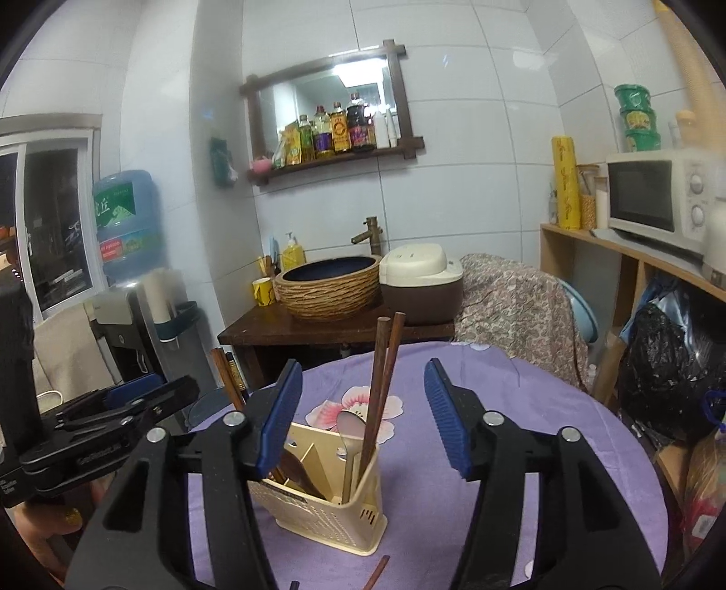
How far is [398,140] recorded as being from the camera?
97.9 centimetres

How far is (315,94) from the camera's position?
1.00 metres

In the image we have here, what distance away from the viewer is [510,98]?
0.87 metres

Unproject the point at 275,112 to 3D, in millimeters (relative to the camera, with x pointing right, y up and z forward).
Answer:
(-408, 843, 1052)

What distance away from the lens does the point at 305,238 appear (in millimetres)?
1216

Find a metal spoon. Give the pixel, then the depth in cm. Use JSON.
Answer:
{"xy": [350, 425], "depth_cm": 21.1}

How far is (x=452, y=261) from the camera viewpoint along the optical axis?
80.0cm

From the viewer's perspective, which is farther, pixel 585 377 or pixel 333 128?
pixel 333 128

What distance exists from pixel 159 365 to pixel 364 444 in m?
0.91

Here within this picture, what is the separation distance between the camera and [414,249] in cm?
82.0

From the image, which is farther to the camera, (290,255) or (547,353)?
(290,255)

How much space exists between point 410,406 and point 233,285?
33.97 inches

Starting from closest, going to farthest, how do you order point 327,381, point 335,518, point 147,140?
point 335,518, point 327,381, point 147,140

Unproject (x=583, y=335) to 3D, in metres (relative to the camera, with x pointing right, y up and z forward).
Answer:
(0.821, -0.155, 0.790)

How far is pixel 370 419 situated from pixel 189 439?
15.1cm

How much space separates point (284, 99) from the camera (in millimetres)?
1024

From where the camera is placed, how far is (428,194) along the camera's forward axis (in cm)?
108.0

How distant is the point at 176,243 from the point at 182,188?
0.21m
